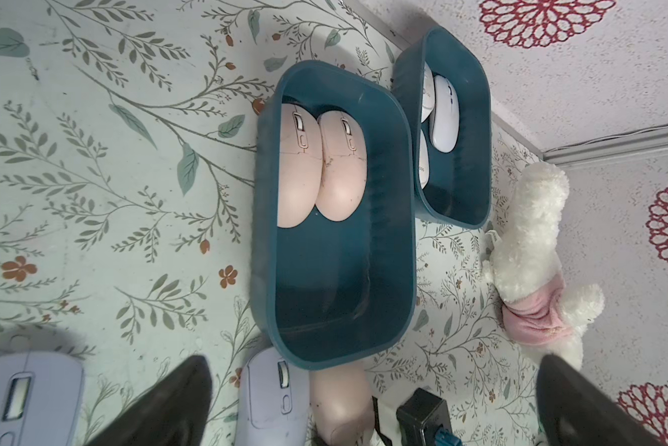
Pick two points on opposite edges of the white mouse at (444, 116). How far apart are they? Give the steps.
Physical size ≈ 10.7 cm
Opposite edges: (441, 151), (449, 81)
Size in pixels = √((449 - 441)² + (151 - 81)²) = 70 px
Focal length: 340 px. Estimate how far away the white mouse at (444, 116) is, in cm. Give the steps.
Depth = focal length × physical size / size in pixels = 340 × 10.7 / 70 = 52.0 cm
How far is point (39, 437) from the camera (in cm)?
18.3
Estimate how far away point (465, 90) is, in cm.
53.5
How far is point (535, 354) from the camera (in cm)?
51.9
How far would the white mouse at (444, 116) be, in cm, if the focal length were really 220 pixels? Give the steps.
Depth = focal length × physical size / size in pixels = 220 × 10.7 / 70 = 33.6 cm
